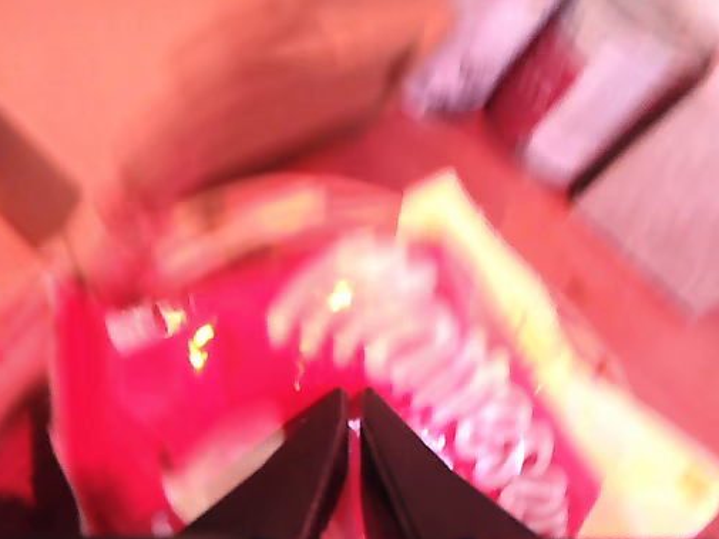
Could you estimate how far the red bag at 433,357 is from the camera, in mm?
150 mm
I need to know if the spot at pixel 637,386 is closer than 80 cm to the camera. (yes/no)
yes
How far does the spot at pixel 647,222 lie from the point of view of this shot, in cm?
42.9 cm
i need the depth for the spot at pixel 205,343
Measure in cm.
13.1 cm
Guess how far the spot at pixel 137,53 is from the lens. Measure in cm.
29.2 cm
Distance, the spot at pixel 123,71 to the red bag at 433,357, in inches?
8.1 in
